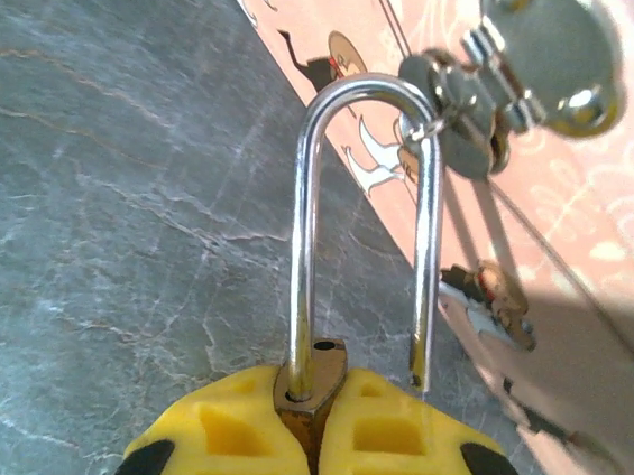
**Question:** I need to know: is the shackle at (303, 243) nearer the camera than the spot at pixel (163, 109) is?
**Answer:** yep

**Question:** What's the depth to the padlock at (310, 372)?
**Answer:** 7.9 centimetres

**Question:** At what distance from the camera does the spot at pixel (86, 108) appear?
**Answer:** 10.6 centimetres

